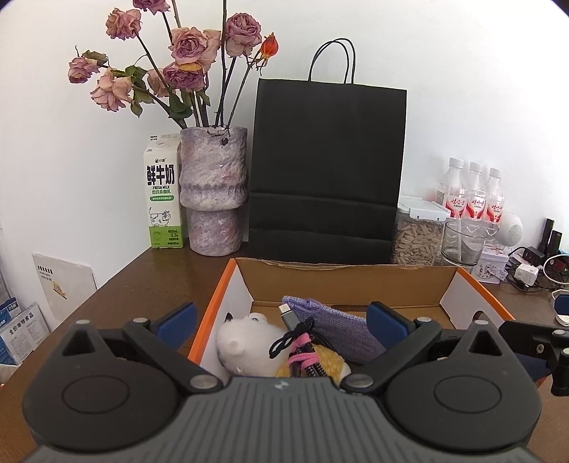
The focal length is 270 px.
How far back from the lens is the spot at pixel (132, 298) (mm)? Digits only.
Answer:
353
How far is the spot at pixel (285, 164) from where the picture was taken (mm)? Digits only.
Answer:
432
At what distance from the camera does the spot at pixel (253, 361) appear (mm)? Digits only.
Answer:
196
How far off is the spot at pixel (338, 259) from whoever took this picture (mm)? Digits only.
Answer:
471
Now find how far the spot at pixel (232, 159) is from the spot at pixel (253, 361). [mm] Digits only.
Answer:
349
